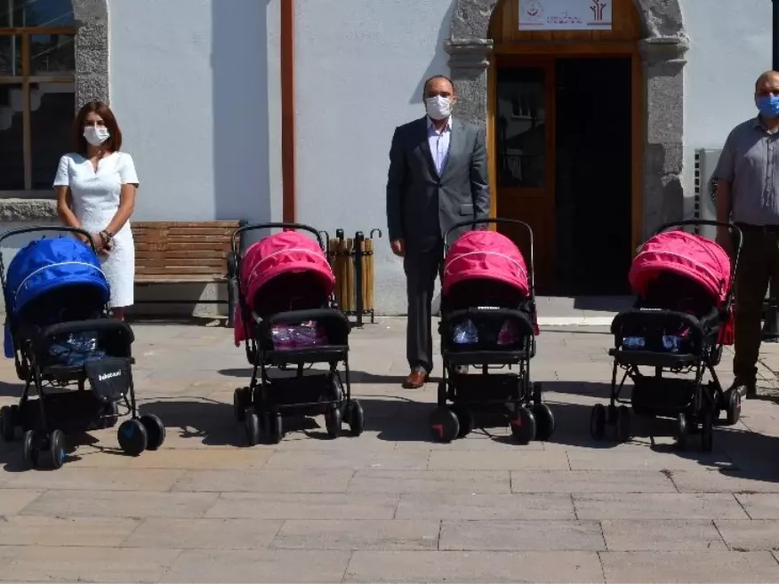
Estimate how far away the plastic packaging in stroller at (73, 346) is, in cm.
643.0
